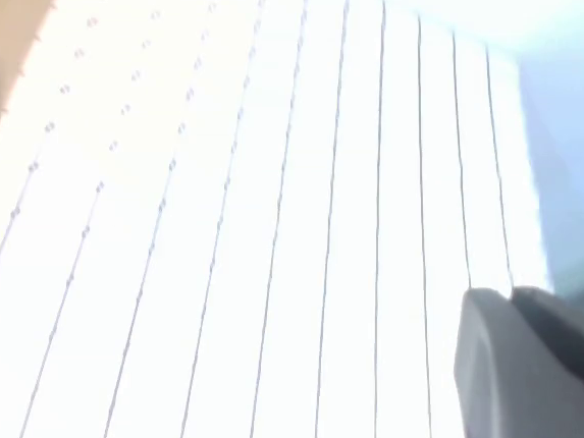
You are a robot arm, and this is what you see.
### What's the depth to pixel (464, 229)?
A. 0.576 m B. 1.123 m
A.

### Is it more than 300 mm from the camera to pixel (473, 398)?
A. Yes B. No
B.

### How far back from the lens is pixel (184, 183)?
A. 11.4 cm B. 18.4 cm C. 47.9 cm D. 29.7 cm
C.

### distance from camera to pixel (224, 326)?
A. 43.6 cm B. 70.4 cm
A.

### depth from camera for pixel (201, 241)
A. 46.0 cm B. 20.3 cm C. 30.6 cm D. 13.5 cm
A.

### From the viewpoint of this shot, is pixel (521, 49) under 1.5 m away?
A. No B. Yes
B.

